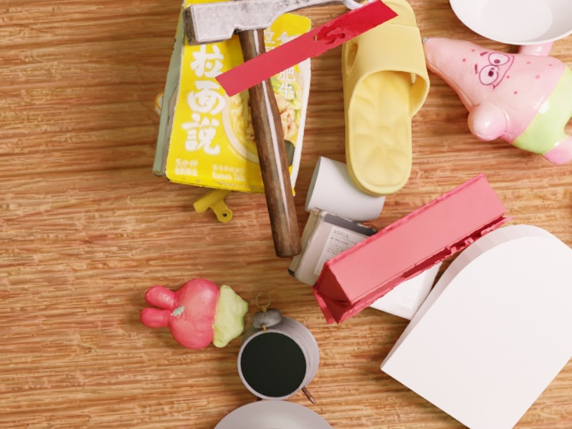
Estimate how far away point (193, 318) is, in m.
0.977
